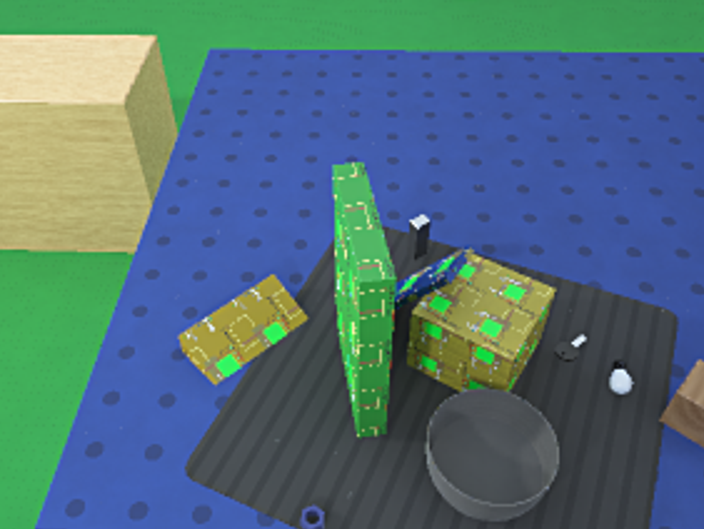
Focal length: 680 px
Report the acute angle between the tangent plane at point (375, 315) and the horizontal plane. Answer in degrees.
90

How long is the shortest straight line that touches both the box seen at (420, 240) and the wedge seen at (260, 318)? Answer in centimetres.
15.5

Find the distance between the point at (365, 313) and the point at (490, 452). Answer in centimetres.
21.8

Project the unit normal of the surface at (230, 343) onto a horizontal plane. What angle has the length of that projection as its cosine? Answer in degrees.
64

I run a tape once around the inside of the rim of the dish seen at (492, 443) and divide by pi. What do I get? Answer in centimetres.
11.3

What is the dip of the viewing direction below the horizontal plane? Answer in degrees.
46

